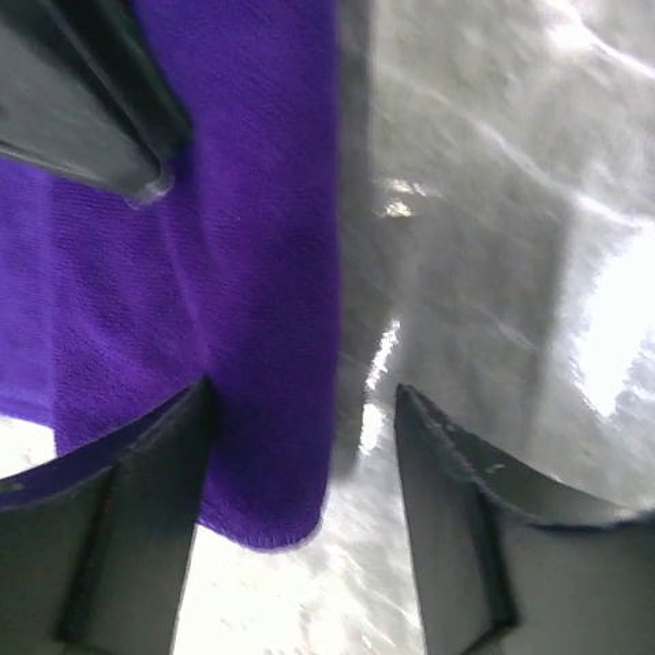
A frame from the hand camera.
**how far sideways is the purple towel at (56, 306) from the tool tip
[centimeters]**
7.4 cm left

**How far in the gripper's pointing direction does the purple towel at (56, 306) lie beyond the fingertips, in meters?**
about 0.023 m

